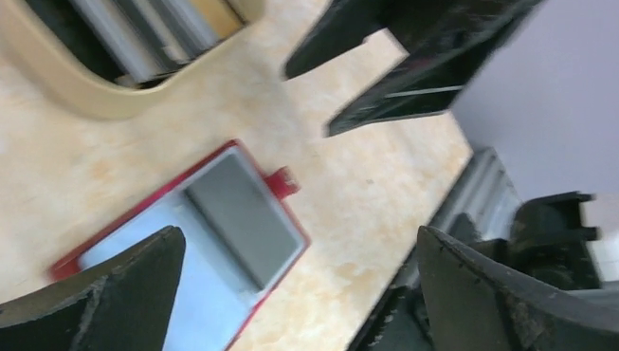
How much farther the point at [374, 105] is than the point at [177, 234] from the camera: 78 millimeters.
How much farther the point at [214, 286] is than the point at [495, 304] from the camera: 166 millimeters.
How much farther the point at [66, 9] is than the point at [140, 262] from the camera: 132 millimeters.
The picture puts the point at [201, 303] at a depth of 246 millimeters.
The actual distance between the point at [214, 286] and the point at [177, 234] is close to 125 millimeters.
